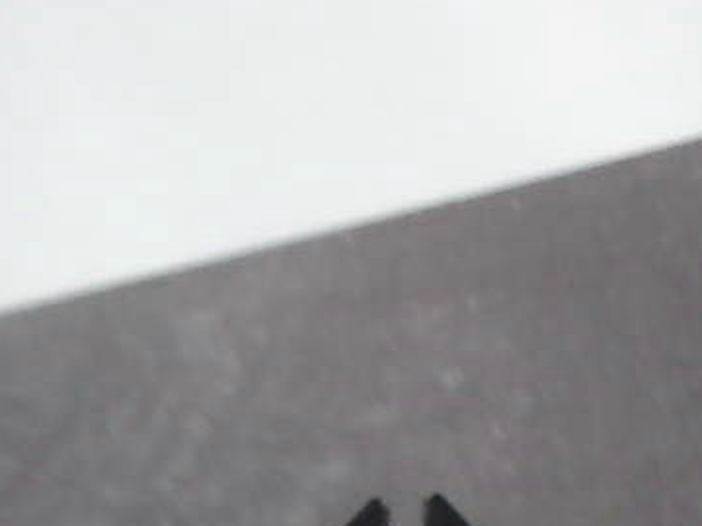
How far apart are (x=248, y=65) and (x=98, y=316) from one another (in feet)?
0.80

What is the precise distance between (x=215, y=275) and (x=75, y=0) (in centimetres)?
23.6

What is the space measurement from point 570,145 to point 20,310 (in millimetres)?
506

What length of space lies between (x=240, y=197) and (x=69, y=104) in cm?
15.2

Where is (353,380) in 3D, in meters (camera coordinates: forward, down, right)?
(0.524, 0.071, 0.002)

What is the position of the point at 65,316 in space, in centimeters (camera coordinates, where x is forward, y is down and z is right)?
(77.1, 4.7, -24.5)

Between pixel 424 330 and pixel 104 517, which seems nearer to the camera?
pixel 104 517

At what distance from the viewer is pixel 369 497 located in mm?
420

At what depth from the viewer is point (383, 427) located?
18.57 inches

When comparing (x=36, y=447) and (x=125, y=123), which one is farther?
(x=125, y=123)

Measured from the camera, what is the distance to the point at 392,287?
63.1 cm

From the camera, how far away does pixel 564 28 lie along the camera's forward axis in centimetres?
67.2

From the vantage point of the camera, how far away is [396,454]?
446mm

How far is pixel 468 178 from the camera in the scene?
733 mm

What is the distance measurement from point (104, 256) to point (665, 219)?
0.48 meters

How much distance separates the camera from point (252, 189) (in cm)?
75.3

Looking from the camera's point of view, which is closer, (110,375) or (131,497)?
(131,497)

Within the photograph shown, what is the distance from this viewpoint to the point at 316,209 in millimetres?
756

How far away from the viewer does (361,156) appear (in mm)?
732

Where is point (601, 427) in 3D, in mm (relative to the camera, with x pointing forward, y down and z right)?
(416, 80, 121)

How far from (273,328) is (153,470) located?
154 mm

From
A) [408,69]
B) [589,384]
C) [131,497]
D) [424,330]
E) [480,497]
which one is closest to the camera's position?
[480,497]

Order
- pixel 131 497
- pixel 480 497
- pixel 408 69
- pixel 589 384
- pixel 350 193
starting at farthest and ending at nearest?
pixel 350 193
pixel 408 69
pixel 131 497
pixel 589 384
pixel 480 497
